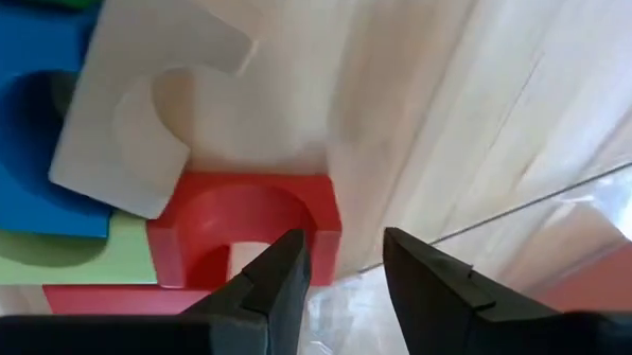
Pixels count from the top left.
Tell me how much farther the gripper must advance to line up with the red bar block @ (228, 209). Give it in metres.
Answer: 0.021 m in the pointing direction.
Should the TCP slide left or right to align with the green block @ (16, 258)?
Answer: Left, judging by the image.
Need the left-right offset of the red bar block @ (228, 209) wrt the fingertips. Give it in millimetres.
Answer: Probably 43 mm to the left.
